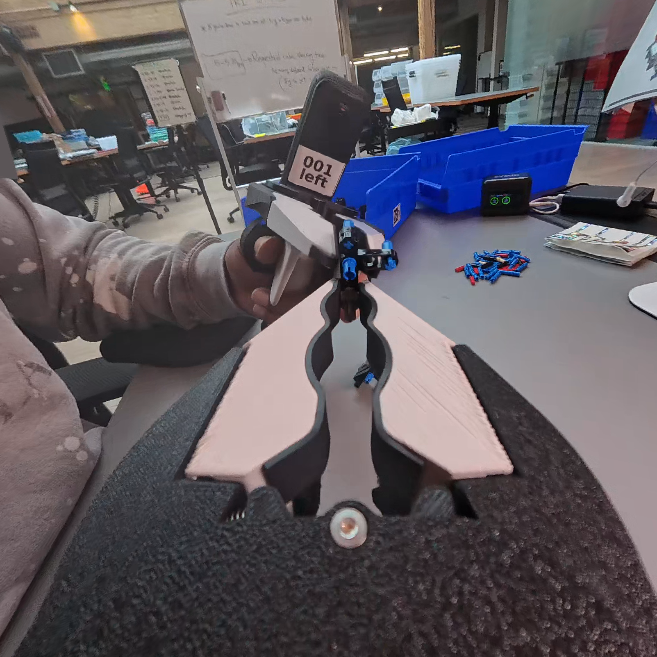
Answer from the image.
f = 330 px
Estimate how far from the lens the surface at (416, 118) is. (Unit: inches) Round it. 92 inches
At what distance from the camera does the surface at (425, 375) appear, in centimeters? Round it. 8 centimeters
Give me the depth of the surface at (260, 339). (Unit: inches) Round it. 4 inches
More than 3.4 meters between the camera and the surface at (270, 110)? nope
